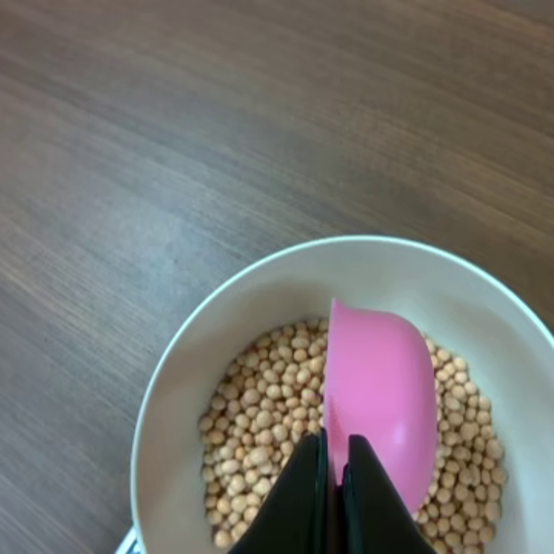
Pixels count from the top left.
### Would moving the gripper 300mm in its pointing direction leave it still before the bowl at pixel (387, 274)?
no

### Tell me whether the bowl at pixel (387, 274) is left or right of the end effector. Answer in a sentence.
Measured against the claw, the bowl at pixel (387, 274) lies right.

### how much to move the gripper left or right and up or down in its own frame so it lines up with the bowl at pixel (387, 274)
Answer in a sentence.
In the gripper's frame, pointing the fingers straight at the bowl at pixel (387, 274) calls for a shift of 22mm to the right and 21mm down.

